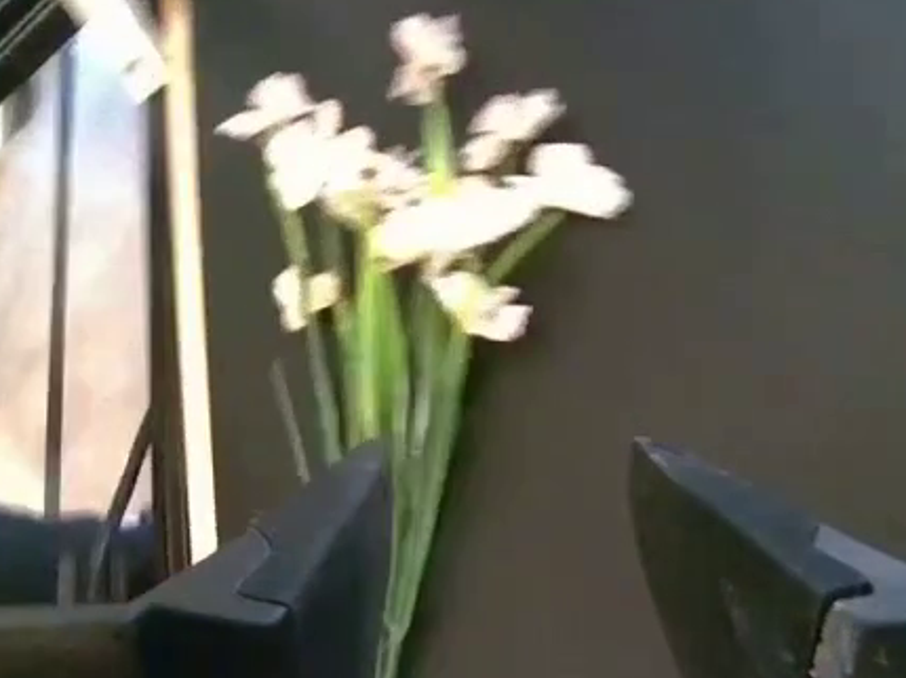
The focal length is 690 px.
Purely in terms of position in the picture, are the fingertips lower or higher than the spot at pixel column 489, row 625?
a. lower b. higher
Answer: b
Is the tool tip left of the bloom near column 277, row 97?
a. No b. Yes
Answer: a
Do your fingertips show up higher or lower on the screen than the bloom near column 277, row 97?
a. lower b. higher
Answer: a
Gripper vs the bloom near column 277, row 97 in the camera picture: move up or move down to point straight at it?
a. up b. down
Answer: a
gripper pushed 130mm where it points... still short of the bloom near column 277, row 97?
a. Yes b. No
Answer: a
